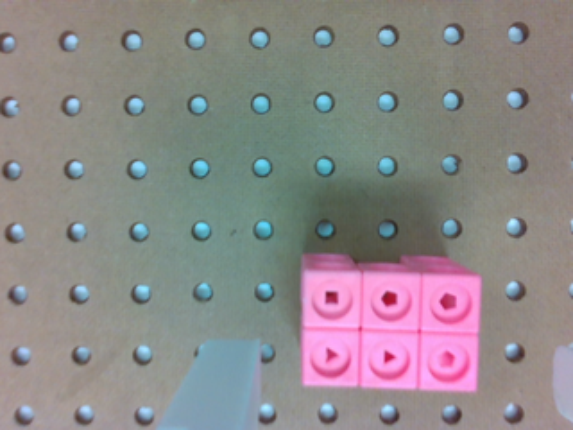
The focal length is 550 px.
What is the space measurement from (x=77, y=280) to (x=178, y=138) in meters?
0.07

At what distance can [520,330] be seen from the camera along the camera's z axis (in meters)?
0.22

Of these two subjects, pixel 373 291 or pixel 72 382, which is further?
pixel 72 382

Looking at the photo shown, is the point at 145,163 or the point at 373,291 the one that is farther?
the point at 145,163

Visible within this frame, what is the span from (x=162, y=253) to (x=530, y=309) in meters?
0.15

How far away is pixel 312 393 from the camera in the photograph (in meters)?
0.23

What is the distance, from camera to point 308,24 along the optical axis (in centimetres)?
21.6

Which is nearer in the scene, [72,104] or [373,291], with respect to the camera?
[373,291]

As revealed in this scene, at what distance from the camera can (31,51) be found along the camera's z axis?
21.9cm

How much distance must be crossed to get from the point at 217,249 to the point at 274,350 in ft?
0.15

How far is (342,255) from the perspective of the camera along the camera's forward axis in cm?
22.0

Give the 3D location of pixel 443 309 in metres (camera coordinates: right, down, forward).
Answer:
(0.052, 0.032, 0.184)

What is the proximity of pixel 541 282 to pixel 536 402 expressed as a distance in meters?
0.05

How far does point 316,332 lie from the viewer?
183mm

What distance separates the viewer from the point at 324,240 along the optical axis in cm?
22.1

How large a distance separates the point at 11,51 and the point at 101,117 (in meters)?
0.04

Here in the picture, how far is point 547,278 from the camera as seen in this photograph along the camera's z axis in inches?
8.69

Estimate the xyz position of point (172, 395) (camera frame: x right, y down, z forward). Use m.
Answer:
(-0.047, 0.074, 0.226)

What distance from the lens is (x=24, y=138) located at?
8.71 inches

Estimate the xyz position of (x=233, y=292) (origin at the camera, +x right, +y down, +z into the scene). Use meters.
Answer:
(-0.022, 0.032, 0.223)

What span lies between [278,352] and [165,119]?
0.343ft
